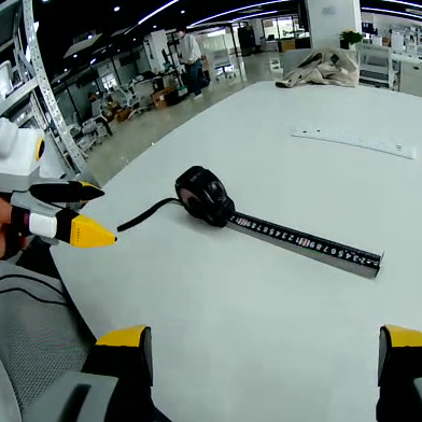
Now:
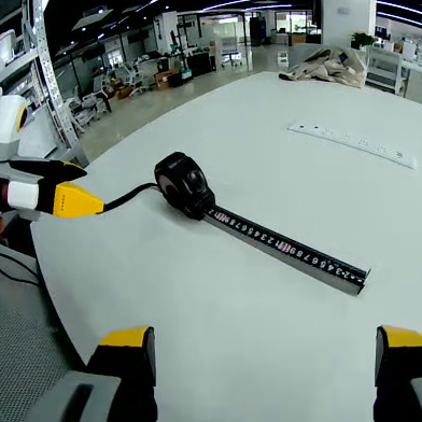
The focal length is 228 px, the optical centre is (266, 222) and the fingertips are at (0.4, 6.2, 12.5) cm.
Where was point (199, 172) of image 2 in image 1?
[218, 183]
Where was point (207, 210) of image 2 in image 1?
[228, 217]
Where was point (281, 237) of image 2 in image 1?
[300, 234]
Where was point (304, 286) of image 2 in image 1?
[323, 276]
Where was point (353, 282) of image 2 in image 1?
[370, 266]
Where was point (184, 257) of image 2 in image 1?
[212, 261]
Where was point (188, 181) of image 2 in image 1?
[210, 191]
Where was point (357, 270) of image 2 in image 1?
[372, 255]
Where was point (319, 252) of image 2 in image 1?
[336, 243]
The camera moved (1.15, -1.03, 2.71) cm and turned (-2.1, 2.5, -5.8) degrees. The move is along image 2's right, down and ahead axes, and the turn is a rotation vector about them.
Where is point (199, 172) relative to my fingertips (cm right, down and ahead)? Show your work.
In image 1: (218, 183)
Lens distortion: too large to triangulate
Depth ≈ 28.9 cm
Right of the camera ≈ -8.9 cm
Down from the camera ≈ -6.6 cm
From the fingertips = (right, down, depth) − fingertips = (-8.9, -6.6, 28.9) − (0.4, 6.2, 12.5) = (-9.3, -12.8, 16.4) cm
Between the fingers? no
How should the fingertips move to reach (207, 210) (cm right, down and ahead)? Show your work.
In image 1: (228, 217)
Lens distortion: small
Without the rotation = (228, 217) rotated by (2.1, -2.5, 5.8) degrees = (219, 204)
Disparity in x = 219 − 207 = 12 px
Pixels from centre = 219 − 266 = -47 px
Depth = (focal length × move right − pixels from centre × move ahead) / disparity = (228 × 1.15 − (-47) × 2.71) / 12 = (262.2 − (-127.37)) / 12 = 389.57 / 12 = 32.5 cm
Right of the camera ≈ -8.7 cm
Down from the camera ≈ -1.8 cm
From the fingertips = (right, down, depth) − fingertips = (-8.7, -1.8, 32.5) − (0.4, 6.2, 12.5) = (-9.1, -8.0, 20.0) cm
Between the fingers? no
